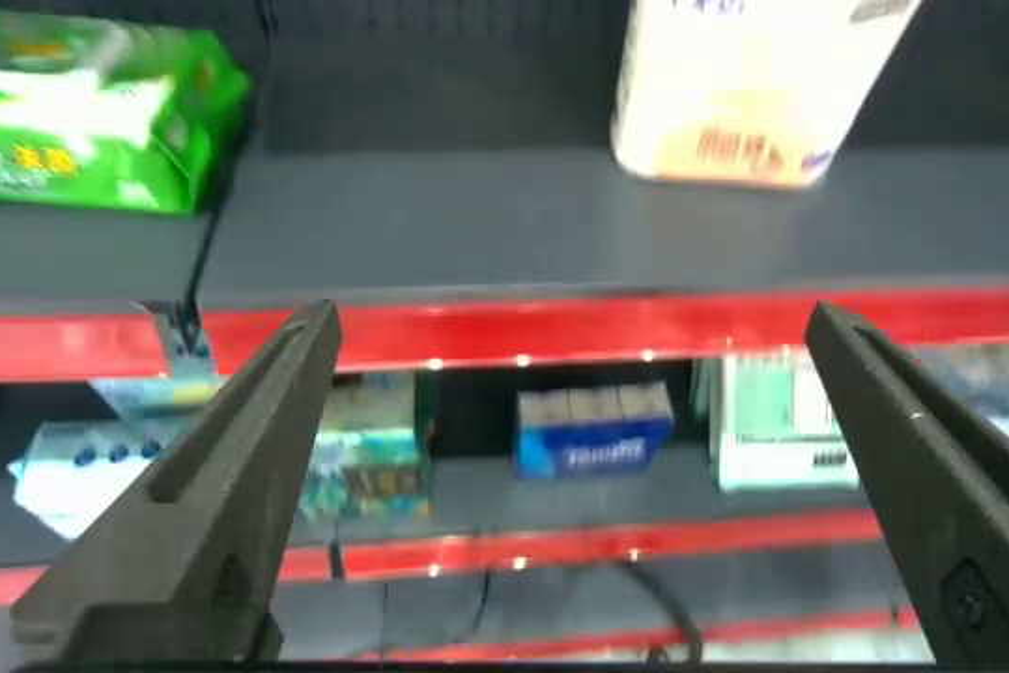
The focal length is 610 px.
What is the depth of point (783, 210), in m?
0.408
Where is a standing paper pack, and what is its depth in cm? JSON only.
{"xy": [757, 94], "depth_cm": 36.7}
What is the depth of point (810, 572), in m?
1.081
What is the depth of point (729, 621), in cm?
102.2
